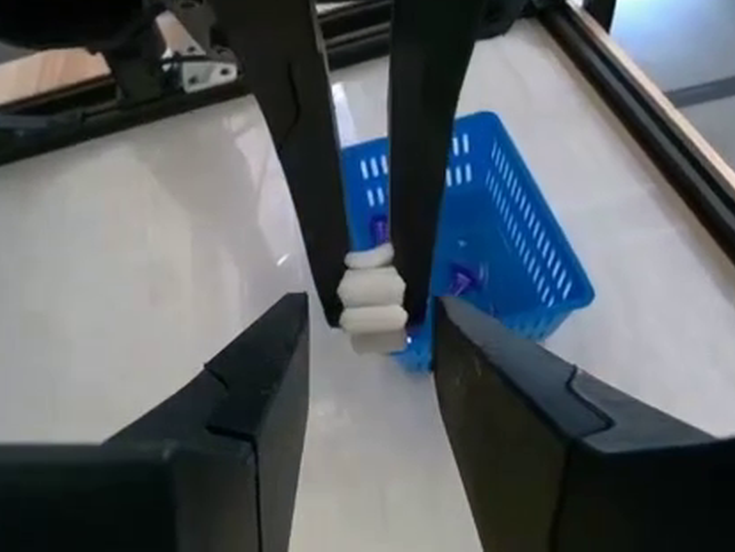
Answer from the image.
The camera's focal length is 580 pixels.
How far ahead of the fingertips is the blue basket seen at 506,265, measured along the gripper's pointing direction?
24 cm

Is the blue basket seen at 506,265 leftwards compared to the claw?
no

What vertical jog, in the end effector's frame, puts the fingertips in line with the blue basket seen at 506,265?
10 cm down

